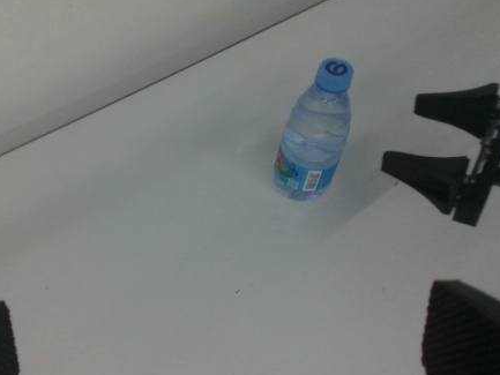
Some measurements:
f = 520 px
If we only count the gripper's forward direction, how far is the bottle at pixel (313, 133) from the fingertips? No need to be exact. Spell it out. three hundred eighty-nine millimetres
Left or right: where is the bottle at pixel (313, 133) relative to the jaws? right
